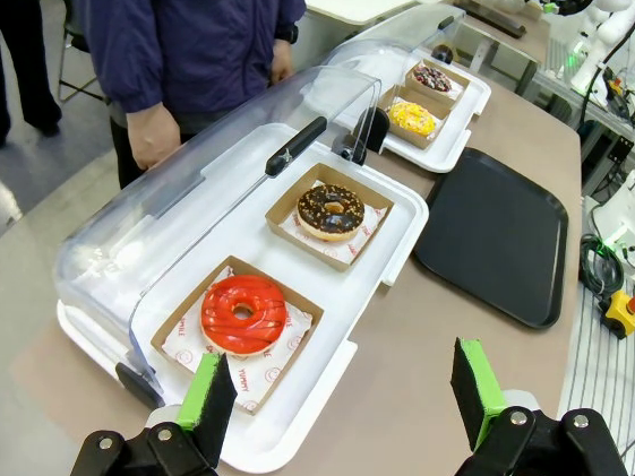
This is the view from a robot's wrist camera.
From the lens, the tray seen at [499, 233] is about 63.6 cm away.
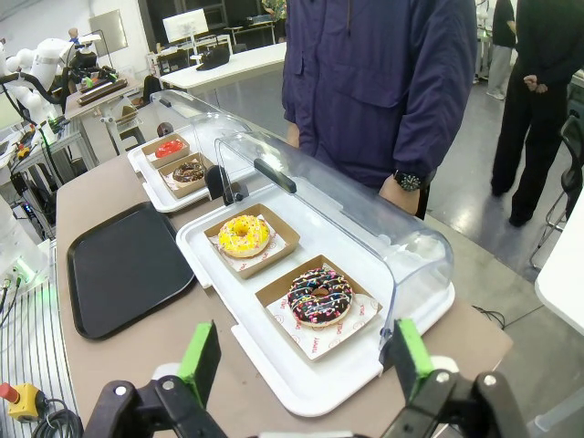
From the lens, the donut seen at [320, 297] is about 45.0 cm away.
